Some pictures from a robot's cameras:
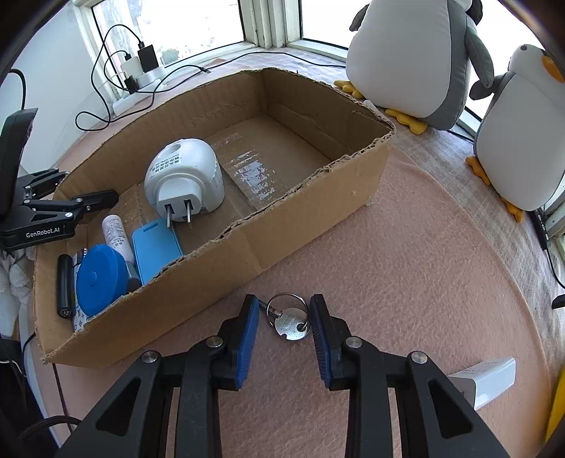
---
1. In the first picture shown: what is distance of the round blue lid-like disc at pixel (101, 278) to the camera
9.9 centimetres.
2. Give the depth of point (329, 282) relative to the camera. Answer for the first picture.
13.2 centimetres.
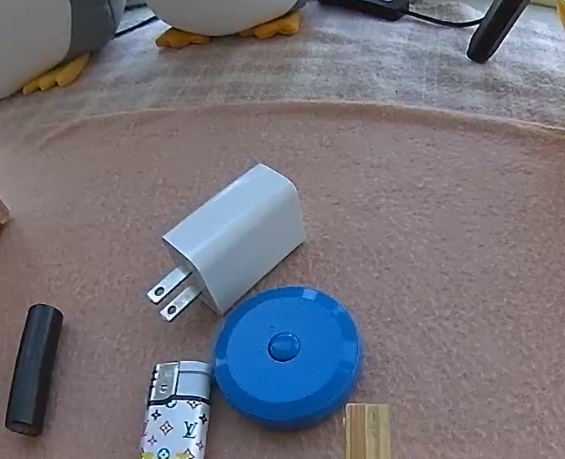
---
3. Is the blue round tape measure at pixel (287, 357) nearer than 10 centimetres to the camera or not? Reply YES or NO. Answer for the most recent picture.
NO.
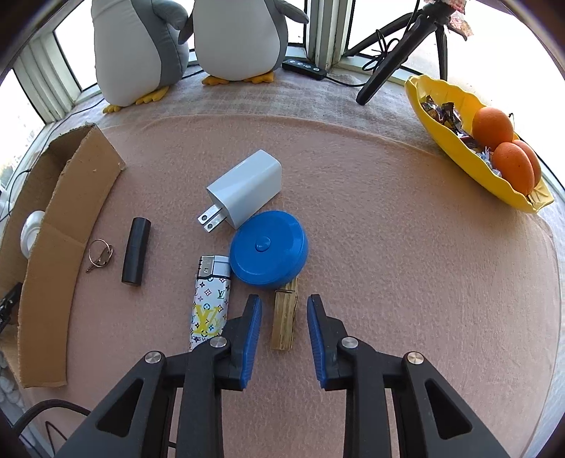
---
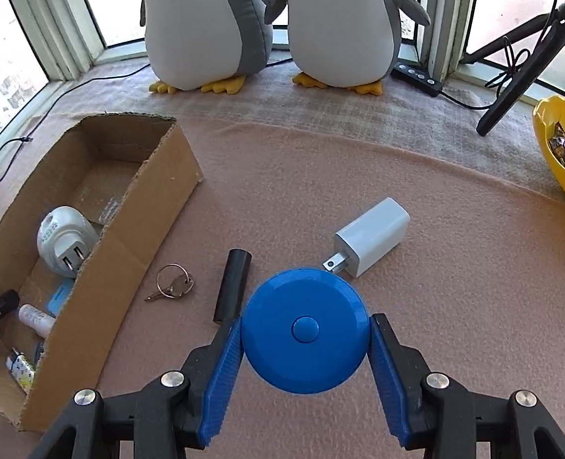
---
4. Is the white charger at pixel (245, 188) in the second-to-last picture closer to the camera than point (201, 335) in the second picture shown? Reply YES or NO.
YES.
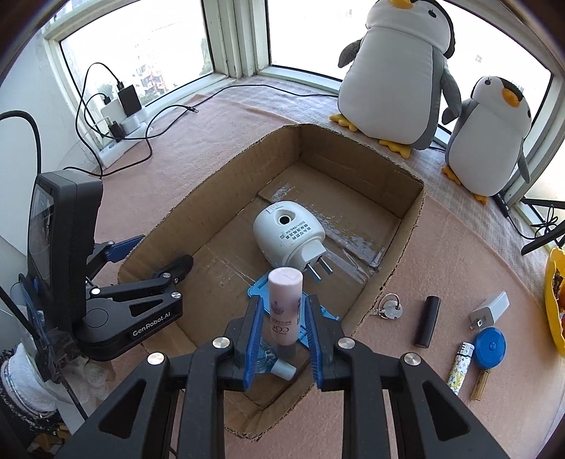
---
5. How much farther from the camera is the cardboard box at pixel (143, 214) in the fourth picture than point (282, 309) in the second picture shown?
3.4 centimetres.
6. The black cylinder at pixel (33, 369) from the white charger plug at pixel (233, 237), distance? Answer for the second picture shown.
9.5 centimetres.
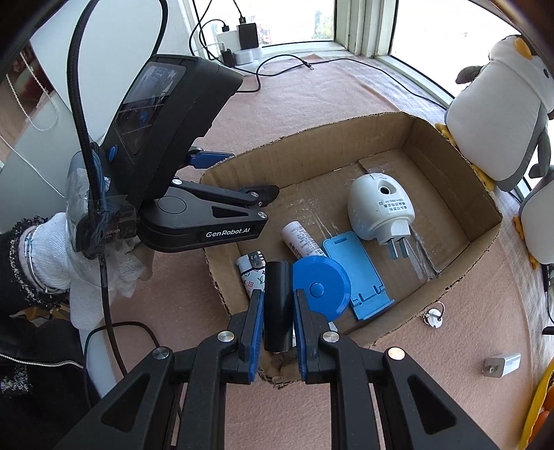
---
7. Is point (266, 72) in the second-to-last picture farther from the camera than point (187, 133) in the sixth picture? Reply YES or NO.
YES.
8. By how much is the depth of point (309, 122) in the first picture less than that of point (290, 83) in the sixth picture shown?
15.3 centimetres.
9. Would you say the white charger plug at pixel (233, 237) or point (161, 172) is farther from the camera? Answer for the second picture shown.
Point (161, 172).
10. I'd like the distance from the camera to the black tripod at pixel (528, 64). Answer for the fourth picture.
19.5 centimetres.
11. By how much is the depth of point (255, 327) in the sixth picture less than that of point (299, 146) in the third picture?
9.6 centimetres.
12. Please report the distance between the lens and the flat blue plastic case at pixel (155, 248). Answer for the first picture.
13.8 centimetres.
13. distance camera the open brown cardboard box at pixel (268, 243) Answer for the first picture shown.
10.3 centimetres.
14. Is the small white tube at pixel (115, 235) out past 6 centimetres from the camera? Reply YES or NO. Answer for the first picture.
YES.
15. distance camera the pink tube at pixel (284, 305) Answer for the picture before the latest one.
11.8 centimetres.
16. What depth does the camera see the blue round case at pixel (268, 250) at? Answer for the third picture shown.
12.6 centimetres.
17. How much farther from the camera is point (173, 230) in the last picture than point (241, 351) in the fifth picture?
2.8 centimetres.
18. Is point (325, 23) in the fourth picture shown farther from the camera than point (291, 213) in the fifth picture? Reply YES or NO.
YES.
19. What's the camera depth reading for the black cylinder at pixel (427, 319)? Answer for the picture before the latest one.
16.7 centimetres.
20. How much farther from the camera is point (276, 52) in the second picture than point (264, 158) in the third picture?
18.5 centimetres.
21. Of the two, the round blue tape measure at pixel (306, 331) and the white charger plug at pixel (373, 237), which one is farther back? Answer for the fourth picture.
The white charger plug.
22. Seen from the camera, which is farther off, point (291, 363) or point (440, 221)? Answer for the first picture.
Point (440, 221).
